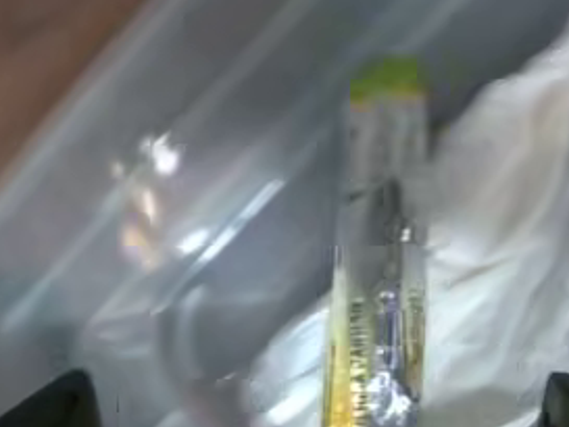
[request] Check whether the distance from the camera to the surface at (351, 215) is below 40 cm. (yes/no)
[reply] yes
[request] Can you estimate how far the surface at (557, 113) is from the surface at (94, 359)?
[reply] 18.1 cm
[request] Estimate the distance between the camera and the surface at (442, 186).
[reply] 18.9 cm
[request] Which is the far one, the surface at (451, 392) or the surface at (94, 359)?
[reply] the surface at (94, 359)
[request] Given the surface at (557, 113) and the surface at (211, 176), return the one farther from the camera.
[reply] the surface at (211, 176)
